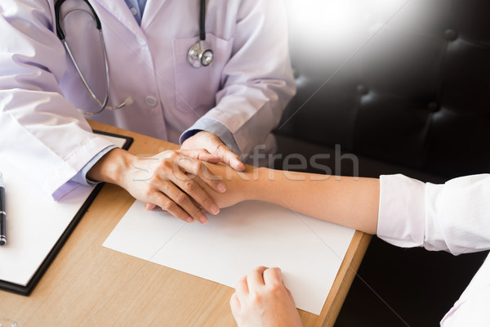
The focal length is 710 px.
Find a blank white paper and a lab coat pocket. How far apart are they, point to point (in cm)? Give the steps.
Blank white paper: at (240, 245), depth ~ 84.9 cm
Lab coat pocket: at (200, 78), depth ~ 110.8 cm
Gap in the image plane ~ 23.9 cm
Depth gap = 110.8 - 84.9 = 25.9 cm
Straight-line distance = sqrt(gap in the image plane**2 + depth gap**2) = sqrt(23.9**2 + 25.9**2) = 35.2 cm
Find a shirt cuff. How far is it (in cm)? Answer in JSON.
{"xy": [402, 211], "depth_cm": 86.0}
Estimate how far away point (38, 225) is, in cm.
86.7
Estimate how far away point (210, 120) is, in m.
1.02
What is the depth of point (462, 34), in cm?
104.5
